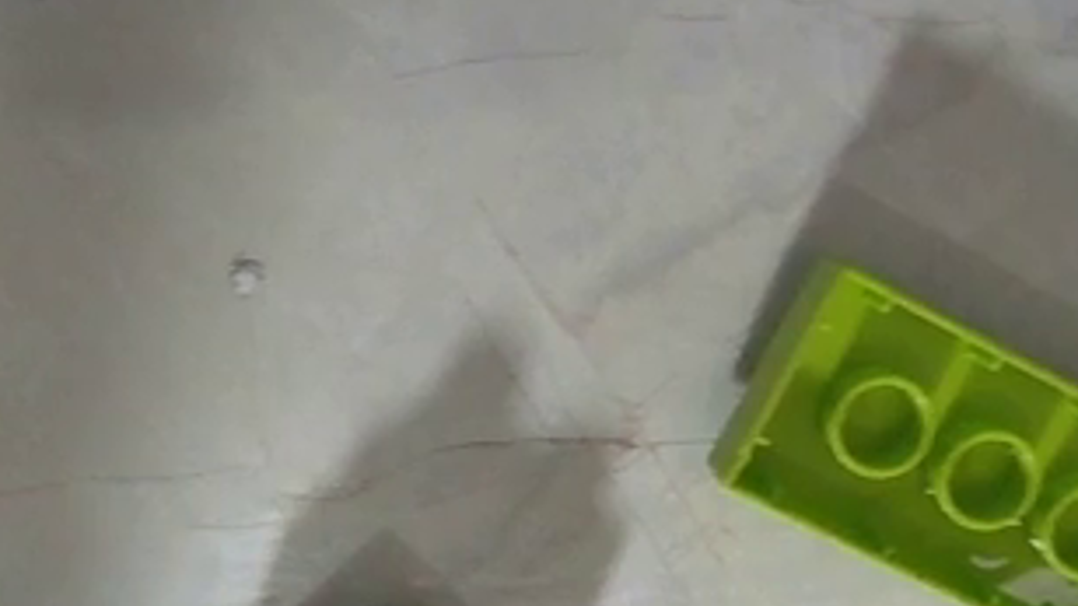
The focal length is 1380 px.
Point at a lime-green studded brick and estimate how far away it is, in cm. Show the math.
Location: (894, 432)
Edges: (927, 582), (1039, 368)
Span in the image = √((1039 − 927)² + (582 − 368)²) = 242 px
Physical span ≈ 3.1 cm
Distance from the camera = focal length × physical span / span in the image = 1380 × 3.1 / 242 = 17.7 cm
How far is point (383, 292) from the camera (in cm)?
17.7
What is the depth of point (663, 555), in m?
0.186
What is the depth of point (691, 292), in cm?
17.9
